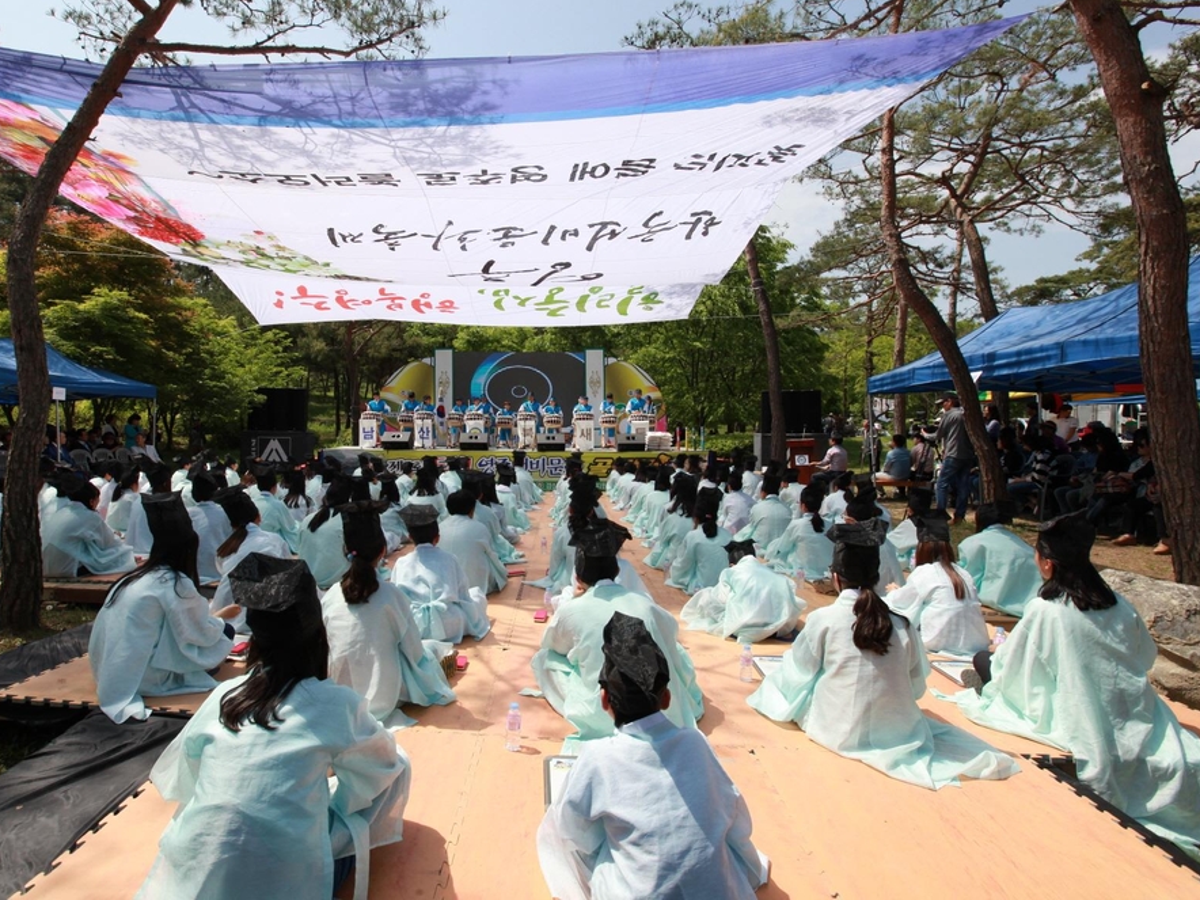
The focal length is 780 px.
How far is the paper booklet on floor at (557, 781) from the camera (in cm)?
293.2
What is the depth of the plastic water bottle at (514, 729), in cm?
329.1
